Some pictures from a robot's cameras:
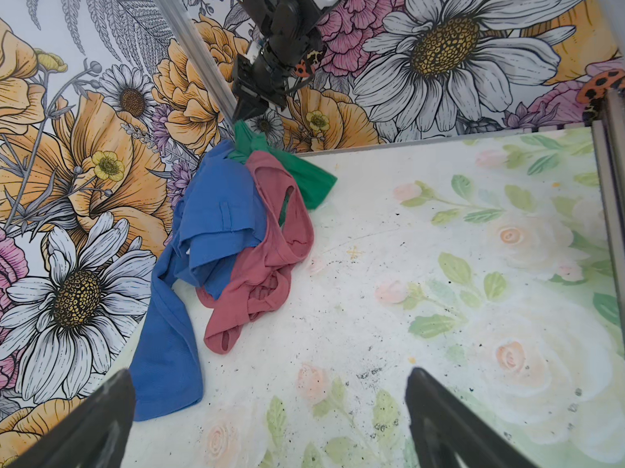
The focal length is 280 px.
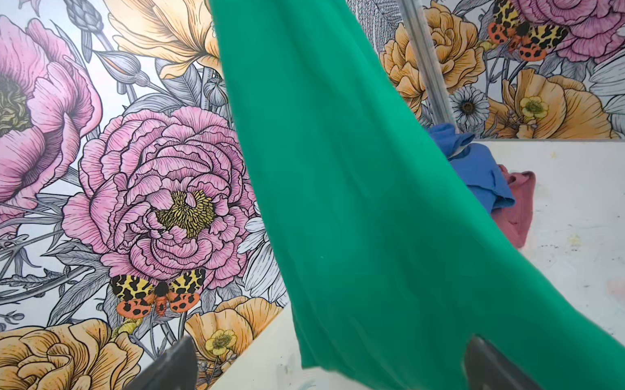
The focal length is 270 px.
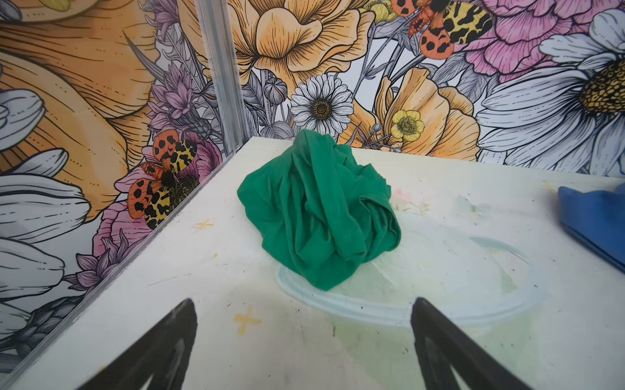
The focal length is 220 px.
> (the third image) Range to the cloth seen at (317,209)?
21.0 centimeters
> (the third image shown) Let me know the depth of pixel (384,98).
40.3 centimeters
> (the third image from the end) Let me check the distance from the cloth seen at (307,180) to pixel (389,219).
18.8 centimeters
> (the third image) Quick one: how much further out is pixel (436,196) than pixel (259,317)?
12.4 centimeters
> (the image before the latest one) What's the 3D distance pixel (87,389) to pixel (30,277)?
21.6 centimeters
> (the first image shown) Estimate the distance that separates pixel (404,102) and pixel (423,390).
60.8 centimeters
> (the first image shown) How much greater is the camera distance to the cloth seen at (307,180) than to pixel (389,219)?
9.3 centimeters
